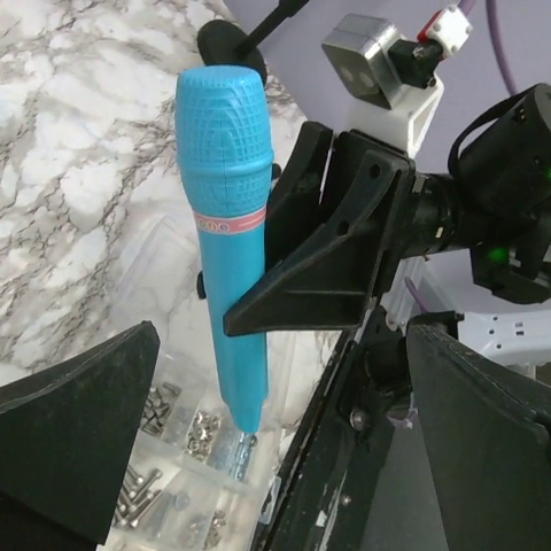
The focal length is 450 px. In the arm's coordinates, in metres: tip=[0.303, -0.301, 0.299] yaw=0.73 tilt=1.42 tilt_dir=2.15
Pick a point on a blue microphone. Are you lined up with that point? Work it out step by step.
Blue microphone: pixel (223, 119)
Where the gripper would land if it went straight down: (32, 434)
Error right in the image ≈ -0.026 m, after correcting for the viewing angle (in raw pixels, the point is right of the landing spot)
Error up in the image ≈ 0.091 m
Image right, in the arm's axes = (cos(yaw), sin(yaw)) = (cos(0.73), sin(0.73)) = (0.745, 0.667)
Image up, in the arm's axes = (-sin(yaw), cos(yaw)) = (-0.667, 0.745)
Move = error right × image right + error up × image up = -0.026 × (0.745, 0.667) + 0.091 × (-0.667, 0.745) = (-0.080, 0.050) m
Goal = tip + move = (0.303, -0.301) + (-0.080, 0.050) = (0.223, -0.251) m
Length of the move = √((-0.080)² + 0.050²) = 0.094 m
Lined up (within 0.02 m)? 0.094 ≥ 0.02, so no
